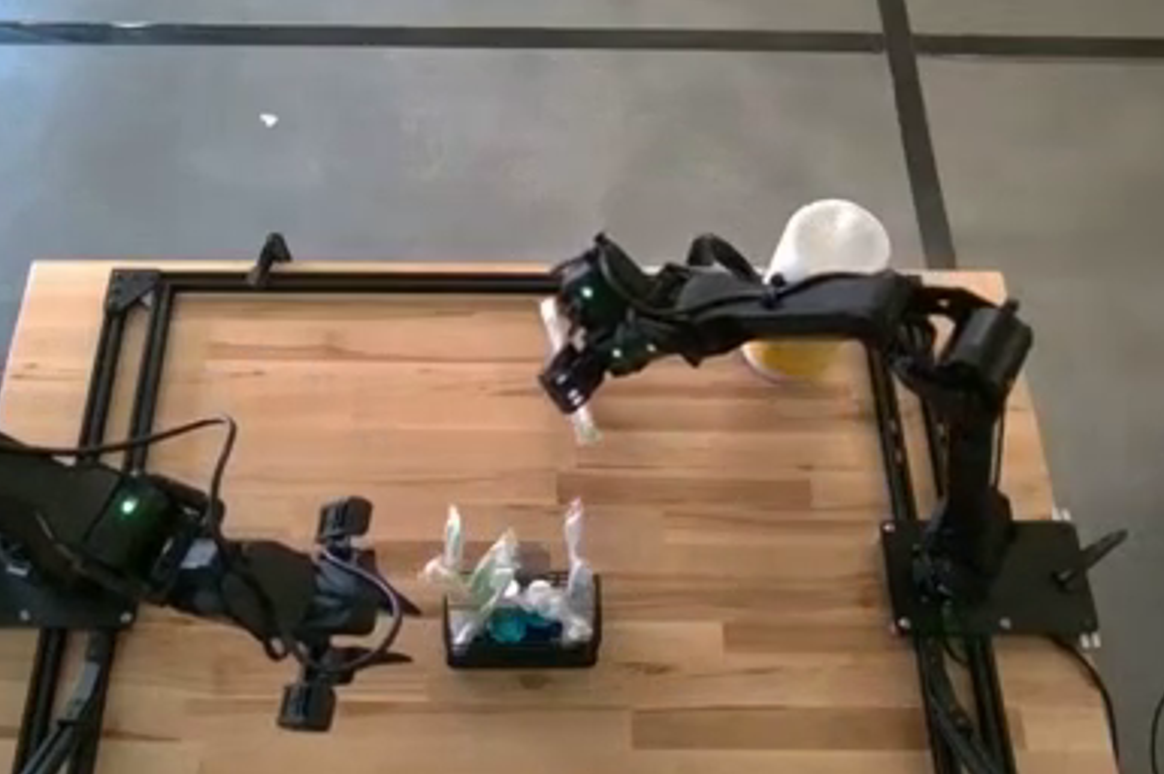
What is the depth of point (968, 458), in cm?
81.8
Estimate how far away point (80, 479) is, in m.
0.648
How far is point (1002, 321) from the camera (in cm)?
73.1
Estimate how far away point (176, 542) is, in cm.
64.2
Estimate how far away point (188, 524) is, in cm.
64.8
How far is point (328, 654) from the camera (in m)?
0.718
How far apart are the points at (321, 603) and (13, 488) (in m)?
0.220
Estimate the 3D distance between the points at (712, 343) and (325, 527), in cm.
38.8
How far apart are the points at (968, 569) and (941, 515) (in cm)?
6.2
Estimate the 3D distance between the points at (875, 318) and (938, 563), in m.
0.322
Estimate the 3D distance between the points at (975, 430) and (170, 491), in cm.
62.8
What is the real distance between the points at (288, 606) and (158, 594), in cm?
8.8
